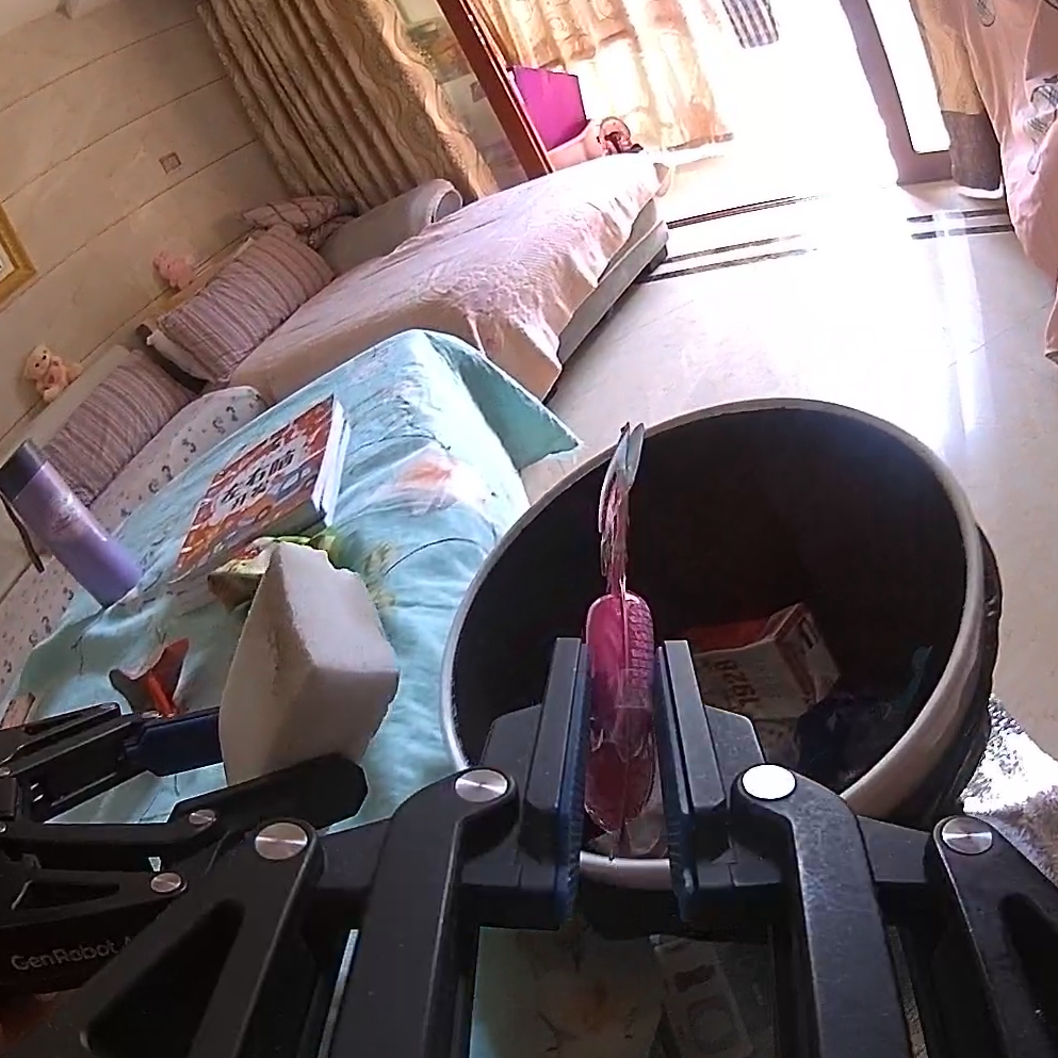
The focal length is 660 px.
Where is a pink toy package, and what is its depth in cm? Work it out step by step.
Pixel: (620, 620)
Opposite edges: (585, 641), (654, 639)
Size in pixels = sqrt((654 - 585)**2 + (641 - 639)**2) = 69 px
Actual size ~ 1.3 cm
Depth = focal length * actual size / size in pixels = 660 * 1.3 / 69 = 12.4 cm
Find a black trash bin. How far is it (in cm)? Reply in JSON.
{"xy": [762, 509], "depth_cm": 30.4}
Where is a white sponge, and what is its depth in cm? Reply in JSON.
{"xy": [312, 678], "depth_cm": 13.3}
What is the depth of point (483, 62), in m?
2.063
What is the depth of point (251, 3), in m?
1.890
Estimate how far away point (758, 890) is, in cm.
6.5
